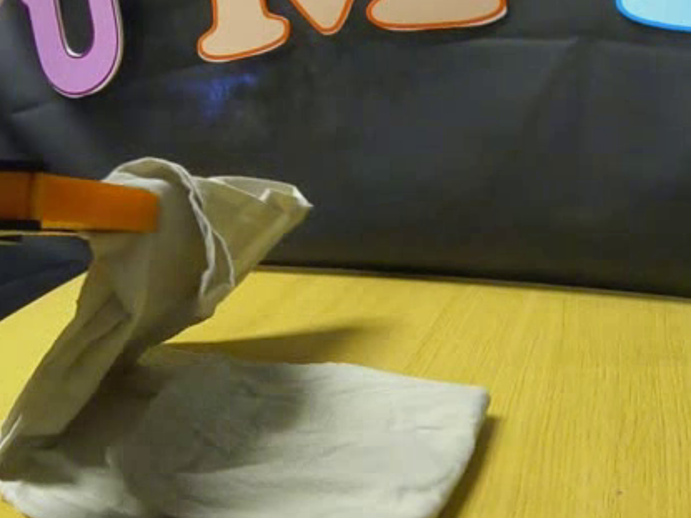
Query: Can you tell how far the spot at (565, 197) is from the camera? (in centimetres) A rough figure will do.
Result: around 54 centimetres
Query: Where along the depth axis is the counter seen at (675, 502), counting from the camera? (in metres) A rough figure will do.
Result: around 0.26 metres
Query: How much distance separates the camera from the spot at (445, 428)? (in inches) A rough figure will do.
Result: around 13 inches
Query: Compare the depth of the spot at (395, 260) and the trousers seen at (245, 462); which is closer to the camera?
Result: the trousers seen at (245, 462)
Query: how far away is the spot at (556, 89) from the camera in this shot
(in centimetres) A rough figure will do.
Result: around 51 centimetres
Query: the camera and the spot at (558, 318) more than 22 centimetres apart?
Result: yes
